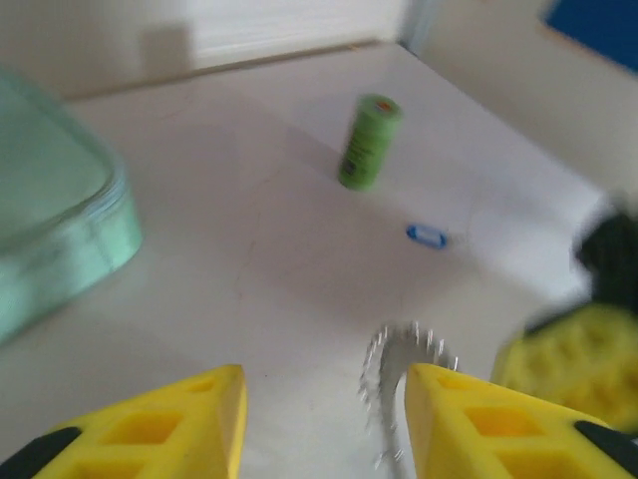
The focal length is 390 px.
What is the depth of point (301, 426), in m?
0.312
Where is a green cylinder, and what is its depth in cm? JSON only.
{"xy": [377, 120], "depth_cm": 41.6}
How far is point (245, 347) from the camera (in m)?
0.344
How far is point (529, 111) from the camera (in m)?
0.711
